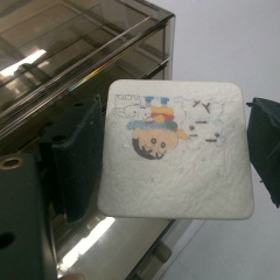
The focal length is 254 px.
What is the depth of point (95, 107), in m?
0.091
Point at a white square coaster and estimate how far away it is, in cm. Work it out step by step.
Pixel: (176, 169)
Endpoints: (104, 148), (247, 151)
Apparent size = √((247 - 104)² + (151 - 148)²) = 143 px
Real size ≈ 5.1 cm
Distance from the camera = focal length · real size / apparent size = 254 · 5.1 / 143 = 9.1 cm
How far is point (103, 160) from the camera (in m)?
0.090
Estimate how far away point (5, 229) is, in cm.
5.1
